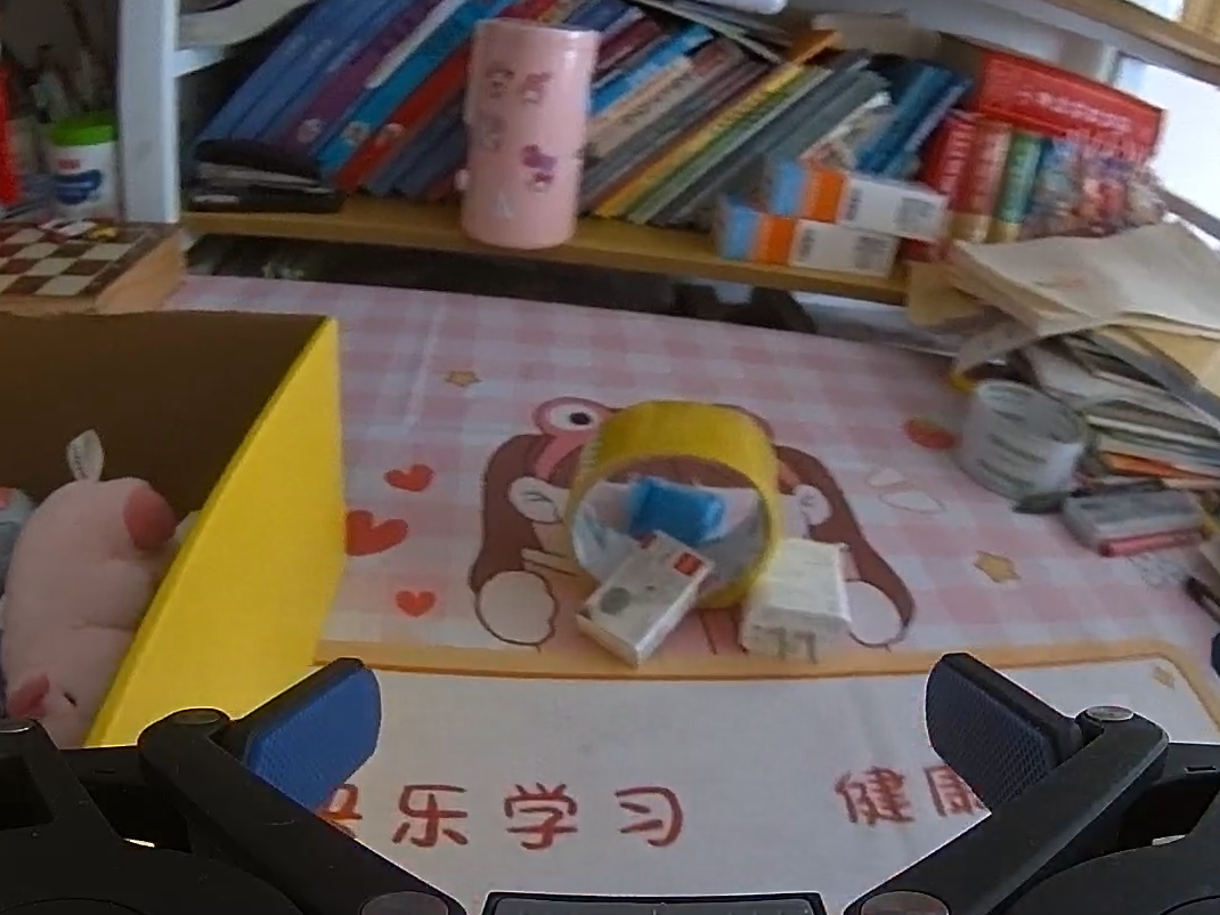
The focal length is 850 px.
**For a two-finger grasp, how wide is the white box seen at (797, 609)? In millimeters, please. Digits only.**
42

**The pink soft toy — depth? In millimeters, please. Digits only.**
232

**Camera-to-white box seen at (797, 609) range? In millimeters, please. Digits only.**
342

